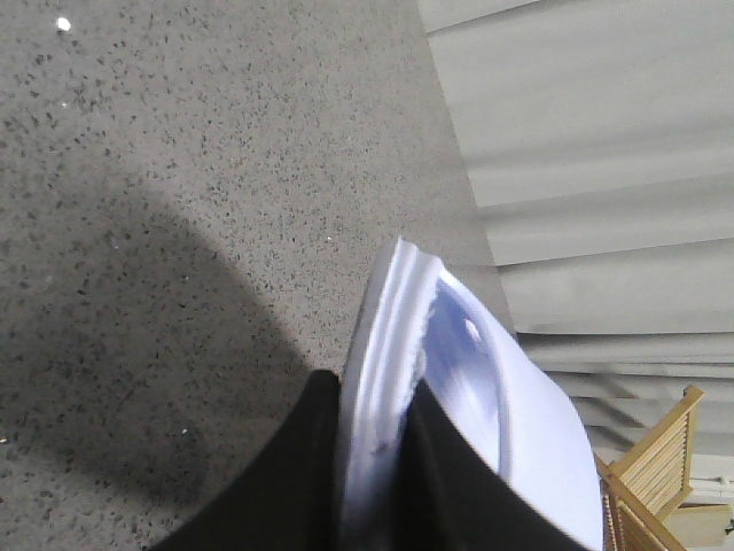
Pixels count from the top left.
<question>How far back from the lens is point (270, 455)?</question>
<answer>roughly 3.2 inches</answer>
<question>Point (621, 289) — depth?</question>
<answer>roughly 32.6 inches</answer>
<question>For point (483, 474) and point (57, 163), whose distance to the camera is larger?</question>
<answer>point (57, 163)</answer>
